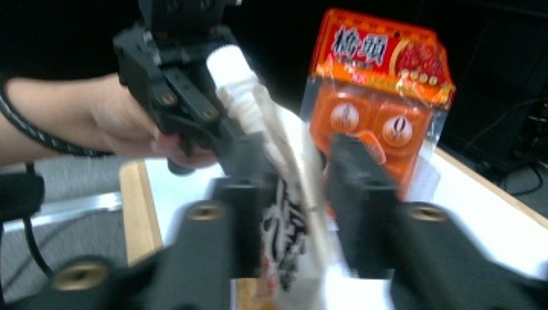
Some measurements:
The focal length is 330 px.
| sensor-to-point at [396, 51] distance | 41.5 cm |
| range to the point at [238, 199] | 7.8 cm |
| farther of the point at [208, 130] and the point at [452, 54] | The point at [452, 54] |
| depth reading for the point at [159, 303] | 4.9 cm |
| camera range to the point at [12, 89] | 26.3 cm |
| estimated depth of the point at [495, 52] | 133.8 cm |
